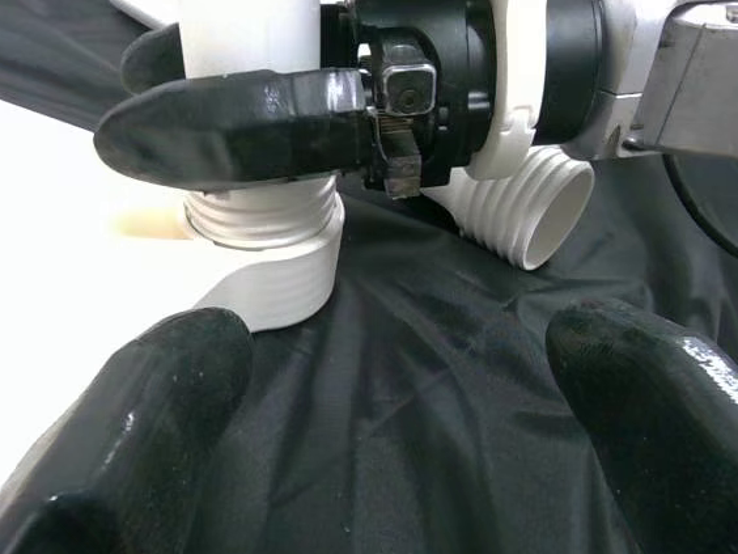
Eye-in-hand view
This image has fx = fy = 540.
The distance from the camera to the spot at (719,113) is 13 cm.
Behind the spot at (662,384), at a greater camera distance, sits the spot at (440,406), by 8 cm.
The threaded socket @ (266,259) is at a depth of 14 cm.
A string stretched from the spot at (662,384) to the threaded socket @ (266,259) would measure 10 cm.
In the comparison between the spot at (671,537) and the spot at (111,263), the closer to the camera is the spot at (671,537).
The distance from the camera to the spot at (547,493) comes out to 13 cm.
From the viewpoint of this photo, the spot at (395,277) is 18 cm away.
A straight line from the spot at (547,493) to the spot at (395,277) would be 8 cm long.
